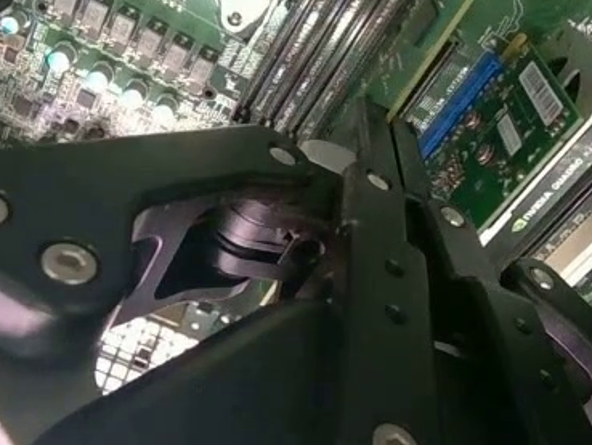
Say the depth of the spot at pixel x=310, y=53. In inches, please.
8.9
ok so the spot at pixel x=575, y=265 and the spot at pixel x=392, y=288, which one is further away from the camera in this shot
spot at pixel x=575, y=265
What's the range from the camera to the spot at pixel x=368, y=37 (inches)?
8.7
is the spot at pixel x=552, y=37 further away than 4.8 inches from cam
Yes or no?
Yes
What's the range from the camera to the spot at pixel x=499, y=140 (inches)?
7.6
